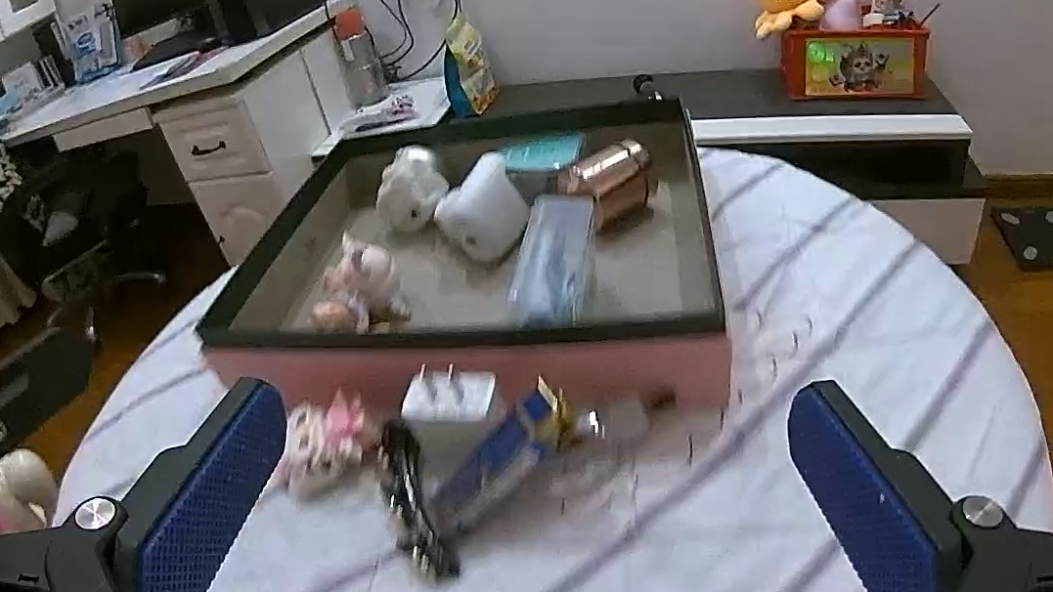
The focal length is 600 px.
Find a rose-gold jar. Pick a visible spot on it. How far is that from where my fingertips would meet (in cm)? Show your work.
Where the fingertips would meet: pixel (537, 381), depth ≈ 12.9 cm
Rose-gold jar: pixel (618, 178), depth ≈ 38.4 cm
Ahead = object depth - fingertip depth = 38.4 - 12.9 = 25.5 cm
Right of the fingertips ≈ 5.4 cm
Down from the fingertips ≈ -6.0 cm
Straight-line distance = sqrt(ahead^2 + right^2 + down^2) = sqrt(25.5^2 + 5.4^2 + (-6.0)^2) = 26.7 cm
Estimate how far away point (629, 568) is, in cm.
20.4
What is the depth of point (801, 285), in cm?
31.3
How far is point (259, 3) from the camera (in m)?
1.26
